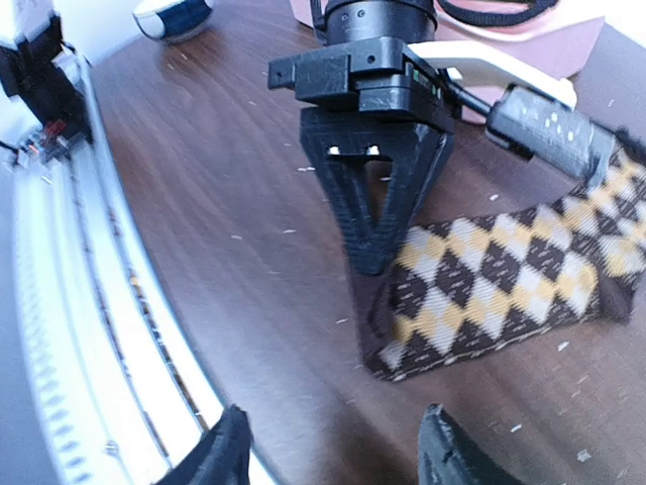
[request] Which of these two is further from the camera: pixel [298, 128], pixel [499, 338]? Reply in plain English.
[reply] Of pixel [298, 128] and pixel [499, 338], the one with the larger depth is pixel [298, 128].
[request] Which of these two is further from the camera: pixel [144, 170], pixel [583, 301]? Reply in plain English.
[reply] Of pixel [144, 170] and pixel [583, 301], the one with the larger depth is pixel [144, 170].
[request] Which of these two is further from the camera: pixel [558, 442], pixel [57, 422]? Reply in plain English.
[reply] Of pixel [558, 442] and pixel [57, 422], the one with the larger depth is pixel [57, 422].
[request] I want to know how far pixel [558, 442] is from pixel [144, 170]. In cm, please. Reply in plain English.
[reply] The segment joining pixel [558, 442] and pixel [144, 170] has a length of 34.3 centimetres.
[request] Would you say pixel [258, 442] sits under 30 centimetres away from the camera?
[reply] yes
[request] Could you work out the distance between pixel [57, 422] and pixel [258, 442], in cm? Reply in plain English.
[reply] The actual distance between pixel [57, 422] and pixel [258, 442] is close to 14.3 centimetres.
